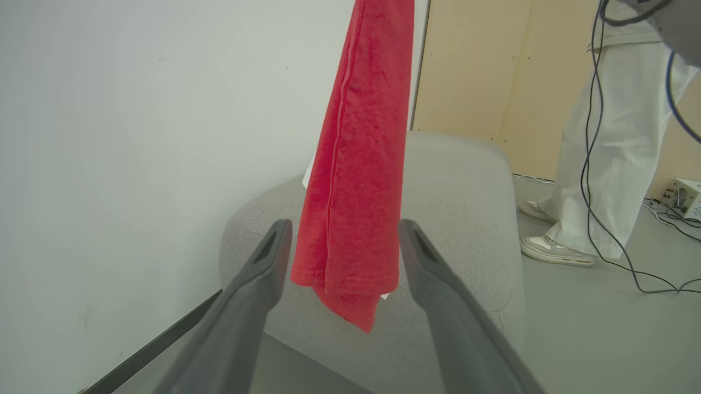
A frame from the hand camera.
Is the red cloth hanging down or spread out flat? Hanging down
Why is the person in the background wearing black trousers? The trousers are actually white or off-white, not black.
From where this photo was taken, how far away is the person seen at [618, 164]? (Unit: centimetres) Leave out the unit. 73.6
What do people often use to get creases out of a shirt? An iron
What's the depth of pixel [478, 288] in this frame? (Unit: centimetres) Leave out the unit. 35.1
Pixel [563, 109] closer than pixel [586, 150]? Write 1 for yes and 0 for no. 0
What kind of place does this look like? It looks like an indoor room with pale walls, a grey floor and a rounded grey seat.
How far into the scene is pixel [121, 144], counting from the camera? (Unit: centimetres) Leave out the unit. 41.2
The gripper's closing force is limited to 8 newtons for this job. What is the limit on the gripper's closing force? 8 newtons
